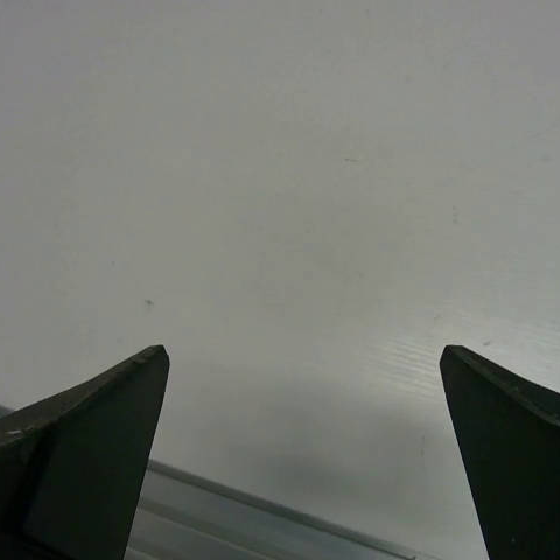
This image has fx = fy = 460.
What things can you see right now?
I can see a pale marked surface, a grey ridged strip and my two dark gripper fingers.
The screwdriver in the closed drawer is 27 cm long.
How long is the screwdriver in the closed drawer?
It's 27 cm long.
left or right to line up w/ the metal rail at (223, 518)?
left
What forward advance puts the fingertips level with the metal rail at (223, 518) (millimeters)? A rough figure will do.
12 mm
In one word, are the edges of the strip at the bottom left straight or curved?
Straight
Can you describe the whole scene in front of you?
I'm looking at a plain, pale surface with a few small dark marks and a faint patch of shine on the right. A grey, ridged strip runs along its edge at the bottom left. My two dark gripper fingers reach in from the lower corners, with nothing between them.
